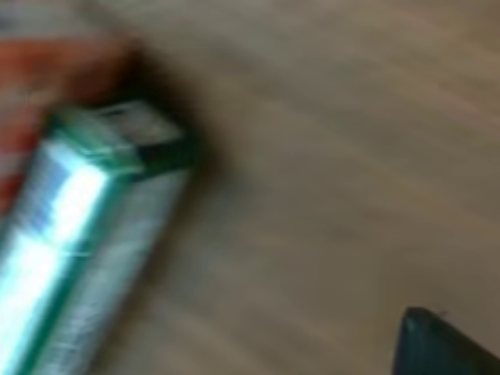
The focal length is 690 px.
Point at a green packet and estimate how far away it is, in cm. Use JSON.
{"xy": [113, 162], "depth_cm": 14.9}
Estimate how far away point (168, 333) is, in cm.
18.7
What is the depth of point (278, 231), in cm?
16.6
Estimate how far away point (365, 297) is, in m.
0.158
